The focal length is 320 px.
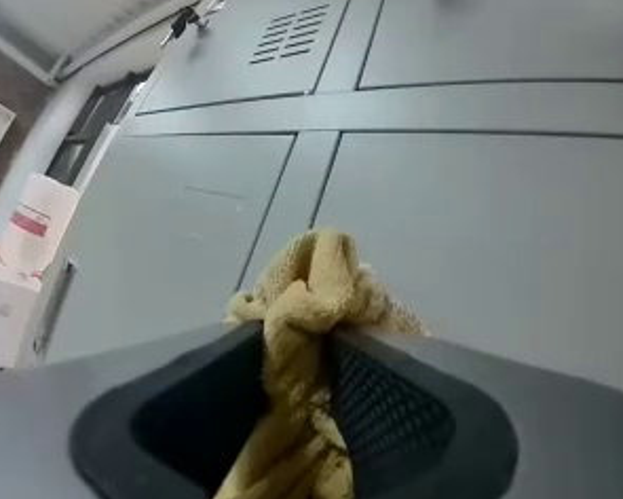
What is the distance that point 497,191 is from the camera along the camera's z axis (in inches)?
4.80

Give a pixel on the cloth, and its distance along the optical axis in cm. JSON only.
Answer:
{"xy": [300, 349], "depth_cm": 11.5}

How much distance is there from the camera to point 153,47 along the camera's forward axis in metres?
2.04

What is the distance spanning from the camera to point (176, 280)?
0.20m

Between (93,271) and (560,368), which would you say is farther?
(93,271)

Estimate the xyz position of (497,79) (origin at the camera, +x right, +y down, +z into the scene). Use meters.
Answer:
(0.095, -0.081, 0.132)

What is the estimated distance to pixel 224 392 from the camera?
0.10m

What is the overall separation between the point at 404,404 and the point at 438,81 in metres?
0.15

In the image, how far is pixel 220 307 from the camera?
0.17m

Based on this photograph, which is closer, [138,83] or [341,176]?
[341,176]

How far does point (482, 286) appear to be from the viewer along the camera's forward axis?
0.12 meters

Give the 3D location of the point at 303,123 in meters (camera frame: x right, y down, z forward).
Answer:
(-0.005, -0.078, 0.187)

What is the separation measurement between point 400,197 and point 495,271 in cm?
5.2

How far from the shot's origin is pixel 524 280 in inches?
4.32

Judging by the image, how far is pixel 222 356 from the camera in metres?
0.09

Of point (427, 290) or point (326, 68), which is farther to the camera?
point (326, 68)

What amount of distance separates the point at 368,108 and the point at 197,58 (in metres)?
0.25

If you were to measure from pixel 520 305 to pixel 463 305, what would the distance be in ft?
0.07
